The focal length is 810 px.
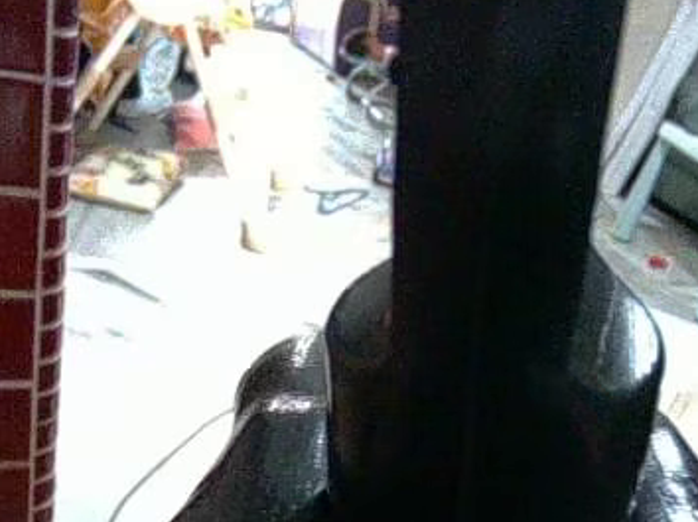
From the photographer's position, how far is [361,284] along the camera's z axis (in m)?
0.061

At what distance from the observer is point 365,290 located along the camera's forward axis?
0.197 ft

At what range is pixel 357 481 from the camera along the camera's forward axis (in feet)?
0.188

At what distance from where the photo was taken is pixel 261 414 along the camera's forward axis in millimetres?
71

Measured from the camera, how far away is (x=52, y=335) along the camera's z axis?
39.0 centimetres

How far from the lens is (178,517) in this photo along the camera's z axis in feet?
0.211

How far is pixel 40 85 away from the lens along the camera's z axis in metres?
0.336

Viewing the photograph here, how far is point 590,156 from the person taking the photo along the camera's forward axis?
5.2 centimetres

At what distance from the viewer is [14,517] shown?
0.430 meters
